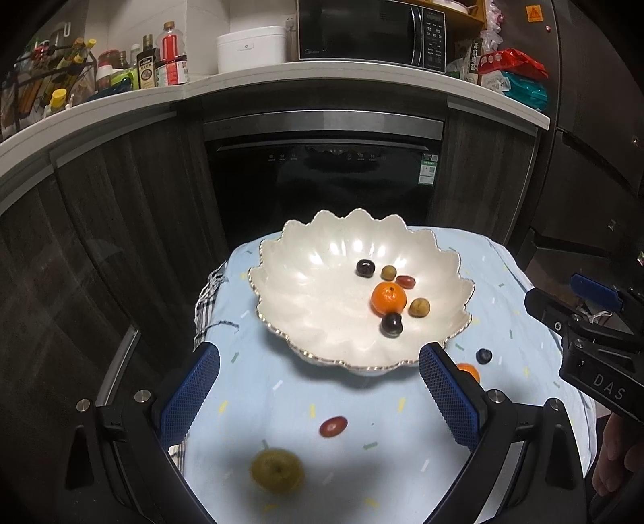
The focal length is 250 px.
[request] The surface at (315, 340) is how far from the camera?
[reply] About 27.8 cm from the camera.
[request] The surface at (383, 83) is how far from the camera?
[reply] About 40.5 cm from the camera.
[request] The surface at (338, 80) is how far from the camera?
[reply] About 40.7 cm from the camera.
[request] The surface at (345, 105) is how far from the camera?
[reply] About 45.0 cm from the camera.
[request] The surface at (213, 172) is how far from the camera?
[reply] About 56.6 cm from the camera.
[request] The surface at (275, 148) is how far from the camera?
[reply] About 52.6 cm from the camera.
